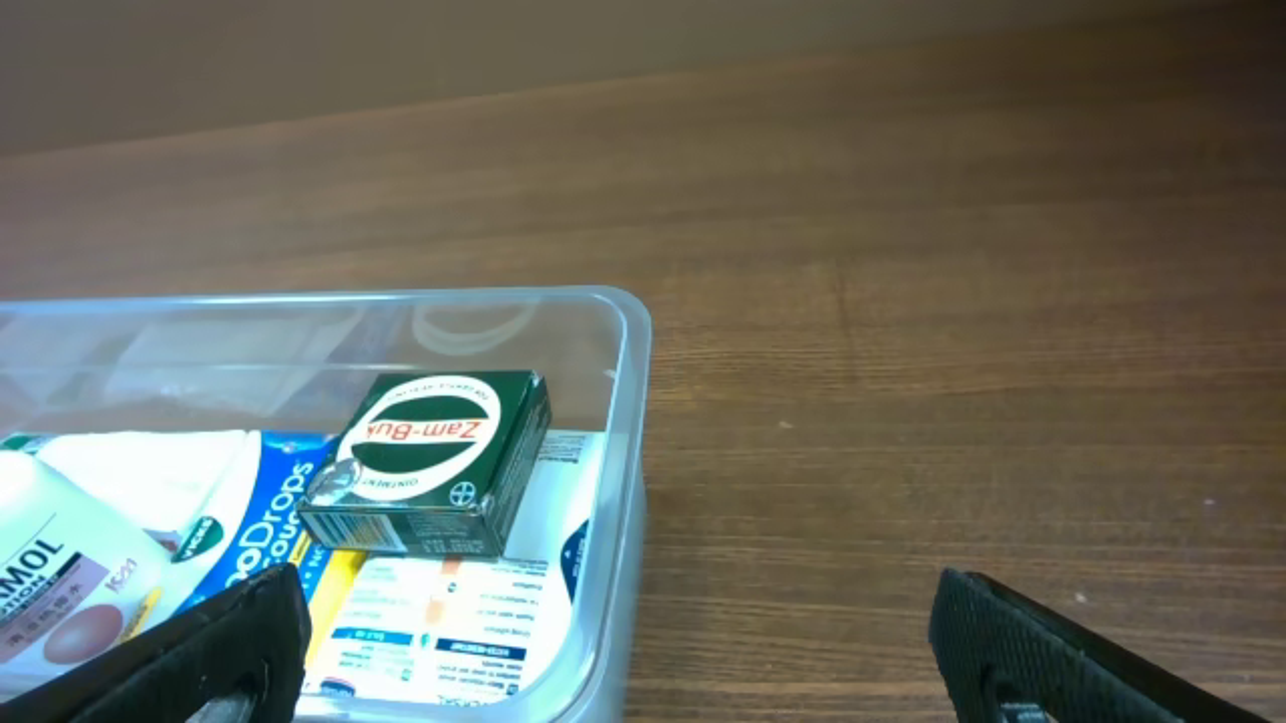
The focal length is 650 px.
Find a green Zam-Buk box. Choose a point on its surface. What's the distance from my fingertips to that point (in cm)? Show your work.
Where the fingertips would meet: at (635, 598), depth ≈ 9.5 cm
Green Zam-Buk box: at (416, 489), depth ≈ 19.7 cm
Ahead = object depth - fingertip depth = 19.7 - 9.5 = 10.2 cm
Right of the fingertips ≈ -6.6 cm
Down from the fingertips ≈ 0.4 cm
Distance = √(ahead² + right² + down²) = √(10.2² + (-6.6)² + 0.4²) = 12.2 cm
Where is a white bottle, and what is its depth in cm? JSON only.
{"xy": [83, 563], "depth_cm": 20.7}
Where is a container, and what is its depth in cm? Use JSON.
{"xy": [193, 362], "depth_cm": 25.5}
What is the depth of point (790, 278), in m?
0.356
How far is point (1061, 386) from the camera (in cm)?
28.2
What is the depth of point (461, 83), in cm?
58.6
